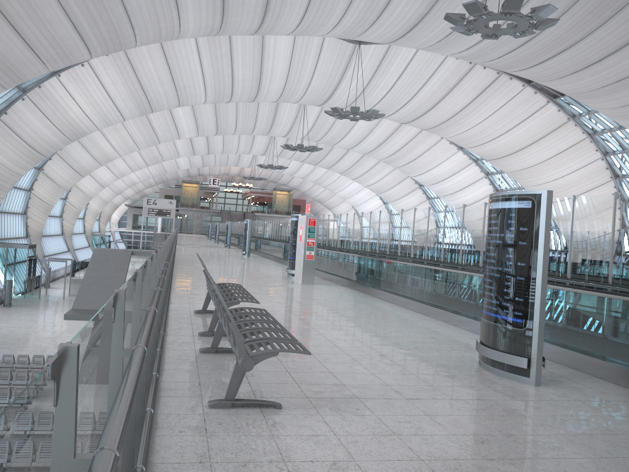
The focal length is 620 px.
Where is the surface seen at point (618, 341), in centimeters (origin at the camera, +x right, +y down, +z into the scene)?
(316, 109, 647)

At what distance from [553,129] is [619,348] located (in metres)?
44.2

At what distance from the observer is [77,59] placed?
29.0 meters

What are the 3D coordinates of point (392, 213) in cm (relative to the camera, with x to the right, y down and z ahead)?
(228, -67, 1819)

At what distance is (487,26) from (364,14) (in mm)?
8488

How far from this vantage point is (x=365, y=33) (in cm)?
3235

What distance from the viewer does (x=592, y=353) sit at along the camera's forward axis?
22.5 feet

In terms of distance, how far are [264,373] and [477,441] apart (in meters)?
2.23

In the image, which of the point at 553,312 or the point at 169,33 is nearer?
the point at 553,312

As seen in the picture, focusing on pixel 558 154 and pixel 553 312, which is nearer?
pixel 553 312

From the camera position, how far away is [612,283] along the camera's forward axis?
8.84 m

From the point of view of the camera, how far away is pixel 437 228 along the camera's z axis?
14985 millimetres

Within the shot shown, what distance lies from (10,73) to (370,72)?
2474 cm

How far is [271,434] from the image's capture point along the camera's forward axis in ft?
13.2

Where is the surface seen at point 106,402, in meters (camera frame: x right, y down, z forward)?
(-0.65, 0.52, 1.97)

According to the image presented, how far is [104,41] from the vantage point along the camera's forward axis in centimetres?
2790

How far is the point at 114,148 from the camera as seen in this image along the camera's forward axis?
61187mm

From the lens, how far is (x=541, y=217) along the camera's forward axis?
600 centimetres

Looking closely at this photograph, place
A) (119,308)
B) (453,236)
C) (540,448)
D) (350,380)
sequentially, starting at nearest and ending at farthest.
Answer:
(119,308) < (540,448) < (350,380) < (453,236)

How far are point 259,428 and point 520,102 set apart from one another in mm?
45631

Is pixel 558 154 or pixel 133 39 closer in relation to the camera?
pixel 133 39

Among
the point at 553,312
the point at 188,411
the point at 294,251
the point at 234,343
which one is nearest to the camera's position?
the point at 188,411

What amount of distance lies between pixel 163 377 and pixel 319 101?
45.5 meters
